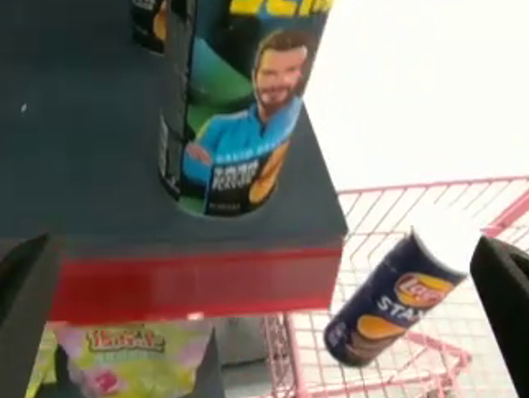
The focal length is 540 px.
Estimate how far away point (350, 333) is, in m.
0.570
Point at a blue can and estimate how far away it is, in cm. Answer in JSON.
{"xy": [391, 298], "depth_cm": 50.6}
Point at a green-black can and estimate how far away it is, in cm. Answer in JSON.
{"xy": [248, 89], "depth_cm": 20.9}
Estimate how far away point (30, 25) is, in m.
0.363
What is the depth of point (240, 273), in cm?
28.1
